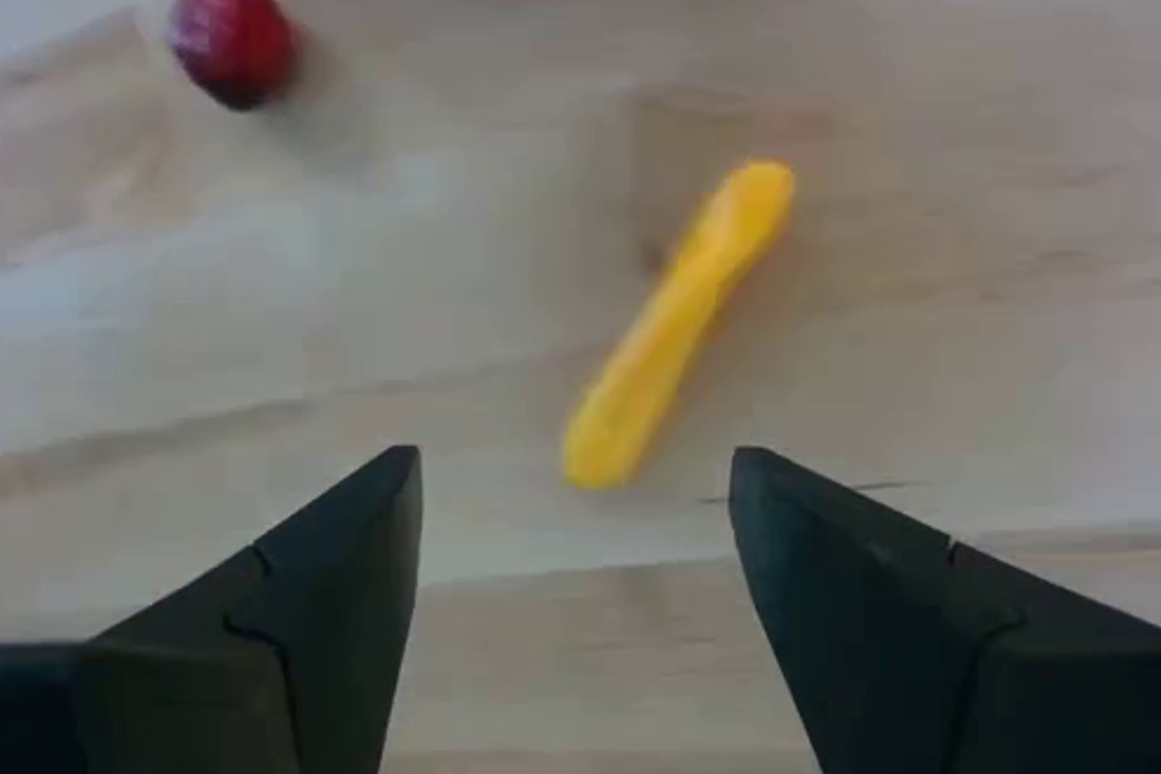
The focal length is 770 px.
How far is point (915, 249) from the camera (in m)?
0.124
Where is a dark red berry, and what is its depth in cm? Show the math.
Location: (233, 38)
Edges: (186, 72), (276, 5)
Size in the image = sqrt((276 - 186)^2 + (72 - 5)^2) = 112 px
True size: about 2.0 cm
Distance from the camera = focal length * true size / size in the image = 770 * 2.0 / 112 = 13.8 cm
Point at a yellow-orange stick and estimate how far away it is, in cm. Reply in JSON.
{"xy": [739, 226], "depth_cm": 12.1}
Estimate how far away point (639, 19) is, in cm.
12.7
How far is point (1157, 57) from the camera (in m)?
0.109
